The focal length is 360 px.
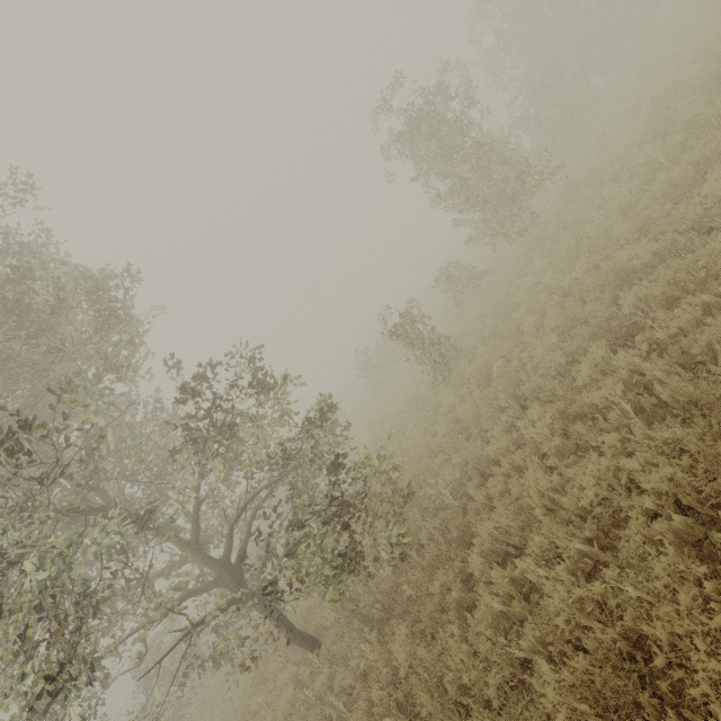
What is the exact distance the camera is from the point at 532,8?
16938 millimetres

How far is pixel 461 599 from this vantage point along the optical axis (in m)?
5.43

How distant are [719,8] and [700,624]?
683 inches

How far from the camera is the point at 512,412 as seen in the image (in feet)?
23.3

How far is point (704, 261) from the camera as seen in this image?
484 centimetres

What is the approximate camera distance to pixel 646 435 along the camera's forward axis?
4266 mm

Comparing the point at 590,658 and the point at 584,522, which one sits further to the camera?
the point at 584,522

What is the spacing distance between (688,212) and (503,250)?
10768mm

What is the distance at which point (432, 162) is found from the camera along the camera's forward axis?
12609 mm

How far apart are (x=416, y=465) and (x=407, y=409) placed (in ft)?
16.9

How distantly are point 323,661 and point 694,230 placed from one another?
1052 cm

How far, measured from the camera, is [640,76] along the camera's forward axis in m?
14.2

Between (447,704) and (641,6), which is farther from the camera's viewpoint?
(641,6)

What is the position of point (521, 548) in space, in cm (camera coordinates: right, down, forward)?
(233, 272, 523)

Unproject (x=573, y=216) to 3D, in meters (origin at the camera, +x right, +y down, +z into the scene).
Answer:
(6.07, -4.08, 10.24)

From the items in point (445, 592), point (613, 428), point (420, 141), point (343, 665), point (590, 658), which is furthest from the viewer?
point (420, 141)

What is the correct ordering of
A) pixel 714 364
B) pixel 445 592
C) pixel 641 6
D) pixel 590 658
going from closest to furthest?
pixel 590 658 < pixel 714 364 < pixel 445 592 < pixel 641 6

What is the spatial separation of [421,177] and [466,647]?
14174mm

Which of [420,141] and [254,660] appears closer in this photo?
[254,660]

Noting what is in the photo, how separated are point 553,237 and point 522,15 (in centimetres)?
1418

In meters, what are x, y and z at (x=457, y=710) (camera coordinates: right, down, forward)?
(1.18, 4.25, 4.38)

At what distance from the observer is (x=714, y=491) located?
344cm

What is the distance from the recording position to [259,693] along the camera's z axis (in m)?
9.51
